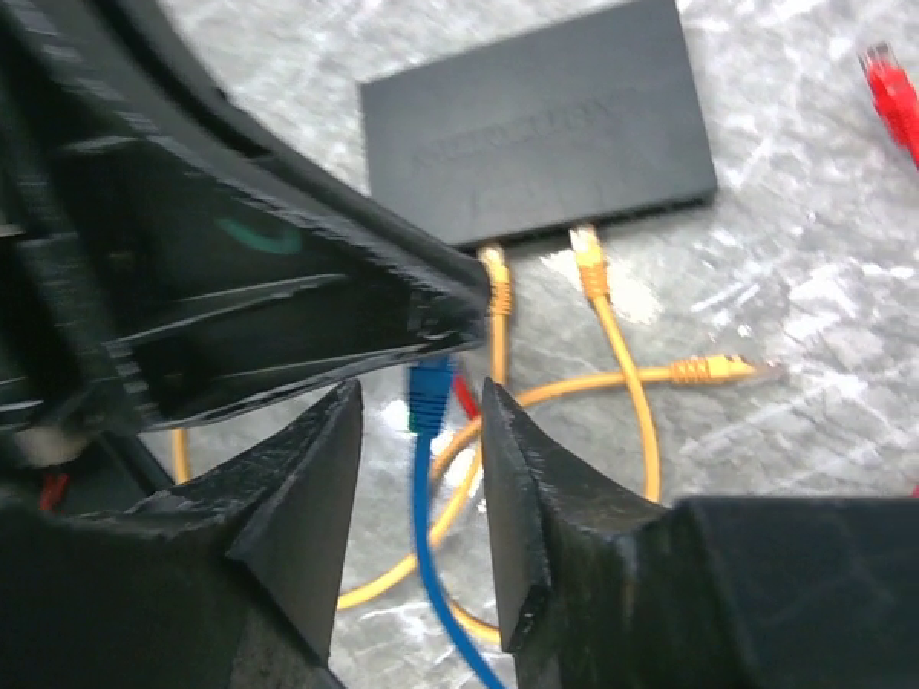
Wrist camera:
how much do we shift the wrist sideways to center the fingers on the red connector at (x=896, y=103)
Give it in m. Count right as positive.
+0.186

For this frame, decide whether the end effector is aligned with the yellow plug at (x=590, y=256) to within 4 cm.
Nope

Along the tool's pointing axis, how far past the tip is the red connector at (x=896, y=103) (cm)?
14.0

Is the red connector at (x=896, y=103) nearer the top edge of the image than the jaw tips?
Yep

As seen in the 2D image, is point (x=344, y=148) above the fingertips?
Yep

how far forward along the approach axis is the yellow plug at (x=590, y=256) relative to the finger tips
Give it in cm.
11.6

